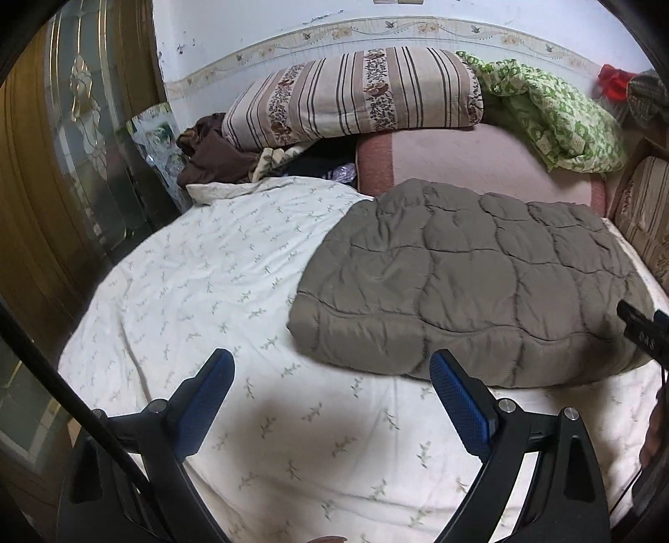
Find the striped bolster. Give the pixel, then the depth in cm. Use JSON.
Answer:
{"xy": [356, 92], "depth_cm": 51.4}

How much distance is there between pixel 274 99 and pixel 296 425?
751 millimetres

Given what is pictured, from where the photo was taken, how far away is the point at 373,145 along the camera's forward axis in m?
0.603

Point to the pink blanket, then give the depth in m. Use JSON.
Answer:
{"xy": [481, 155], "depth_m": 0.510}

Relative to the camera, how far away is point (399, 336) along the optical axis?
20.5cm

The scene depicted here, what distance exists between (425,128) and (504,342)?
59.0 centimetres

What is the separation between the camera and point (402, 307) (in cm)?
21.6

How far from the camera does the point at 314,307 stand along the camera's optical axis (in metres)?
0.235

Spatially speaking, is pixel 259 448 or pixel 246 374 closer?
pixel 259 448

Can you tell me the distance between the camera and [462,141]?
1.718ft

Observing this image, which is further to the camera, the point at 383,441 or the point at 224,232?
the point at 224,232

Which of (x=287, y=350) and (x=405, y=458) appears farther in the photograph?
(x=287, y=350)

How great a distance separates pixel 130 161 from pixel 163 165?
6.17 inches

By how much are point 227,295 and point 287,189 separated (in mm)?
381

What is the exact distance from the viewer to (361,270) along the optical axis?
0.252m

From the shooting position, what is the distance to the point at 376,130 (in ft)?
1.918

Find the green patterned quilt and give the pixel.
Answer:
(556, 113)

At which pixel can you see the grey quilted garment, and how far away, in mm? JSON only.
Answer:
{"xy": [460, 284], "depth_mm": 216}

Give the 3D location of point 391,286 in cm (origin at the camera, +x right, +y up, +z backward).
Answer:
(5.3, -0.6, -23.1)

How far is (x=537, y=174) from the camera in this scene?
46.5 cm

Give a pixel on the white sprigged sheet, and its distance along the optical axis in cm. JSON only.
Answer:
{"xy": [201, 267], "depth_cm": 45.3}

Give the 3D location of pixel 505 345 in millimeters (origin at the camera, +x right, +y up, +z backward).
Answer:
(148, -57, -181)

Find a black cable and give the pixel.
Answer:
(75, 406)
